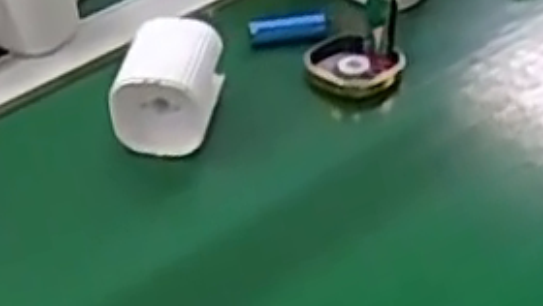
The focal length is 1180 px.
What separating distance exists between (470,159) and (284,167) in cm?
10.6

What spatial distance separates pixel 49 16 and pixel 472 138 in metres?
0.284

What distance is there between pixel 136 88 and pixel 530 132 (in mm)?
229

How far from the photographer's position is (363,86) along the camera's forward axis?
73.8 centimetres

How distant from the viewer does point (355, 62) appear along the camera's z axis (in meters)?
0.750

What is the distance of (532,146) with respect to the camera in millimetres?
689

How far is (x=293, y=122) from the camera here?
714 millimetres

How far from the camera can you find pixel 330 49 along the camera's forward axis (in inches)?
29.79

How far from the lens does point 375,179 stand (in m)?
0.684

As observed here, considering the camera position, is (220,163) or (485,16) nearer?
(220,163)

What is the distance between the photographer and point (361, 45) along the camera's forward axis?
2.481ft

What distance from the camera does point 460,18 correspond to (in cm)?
81.4

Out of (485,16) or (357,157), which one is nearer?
(357,157)

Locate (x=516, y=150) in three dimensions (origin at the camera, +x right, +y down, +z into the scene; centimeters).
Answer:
(13.9, -0.1, 68.9)

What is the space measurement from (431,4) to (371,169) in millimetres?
184

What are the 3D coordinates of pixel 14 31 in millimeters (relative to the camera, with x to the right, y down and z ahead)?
(-167, -79, 760)

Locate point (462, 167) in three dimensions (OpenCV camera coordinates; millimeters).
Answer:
(108, 9, 685)

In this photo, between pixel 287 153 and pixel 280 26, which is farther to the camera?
pixel 280 26

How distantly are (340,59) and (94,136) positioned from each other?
16.6cm

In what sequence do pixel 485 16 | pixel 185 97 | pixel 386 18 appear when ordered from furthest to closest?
pixel 485 16 → pixel 386 18 → pixel 185 97

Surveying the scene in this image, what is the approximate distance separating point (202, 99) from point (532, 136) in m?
0.191

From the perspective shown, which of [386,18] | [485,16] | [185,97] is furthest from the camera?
[485,16]

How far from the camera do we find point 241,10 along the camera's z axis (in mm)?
824
